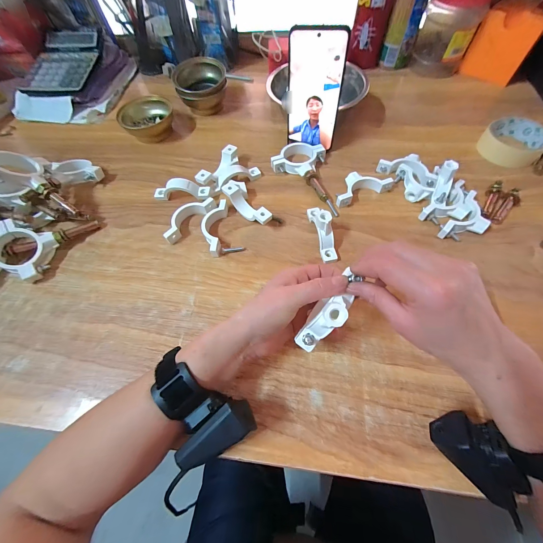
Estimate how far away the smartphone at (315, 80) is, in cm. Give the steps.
Opposite edges: (321, 26), (301, 142)
Real span across the line of sight ≈ 17.0 cm
Apparent span = √((321 - 301)² + (142 - 26)²) = 118 px
Focal length ≈ 250 px
Distance = focal length · real span / apparent span = 250 · 17.0 / 118 = 36.0 cm
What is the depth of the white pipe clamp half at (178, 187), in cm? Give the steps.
Opposite edges: (155, 190), (210, 189)
Real span across the line of sight ≈ 8.4 cm
Apparent span = √((210 - 155)² + (190 - 189)²) = 55 px
Distance = focal length · real span / apparent span = 250 · 8.4 / 55 = 38.2 cm
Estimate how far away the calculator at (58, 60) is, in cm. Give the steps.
Opposite edges: (86, 28), (47, 96)
Real span across the line of sight ≈ 16.5 cm
Apparent span = √((86 - 47)² + (96 - 28)²) = 78 px
Distance = focal length · real span / apparent span = 250 · 16.5 / 78 = 52.9 cm
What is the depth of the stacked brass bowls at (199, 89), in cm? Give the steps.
Opposite edges: (199, 56), (199, 115)
Real span across the line of sight ≈ 11.3 cm
Apparent span = 115 - 56 = 59 px
Distance = focal length · real span / apparent span = 250 · 11.3 / 59 = 47.9 cm
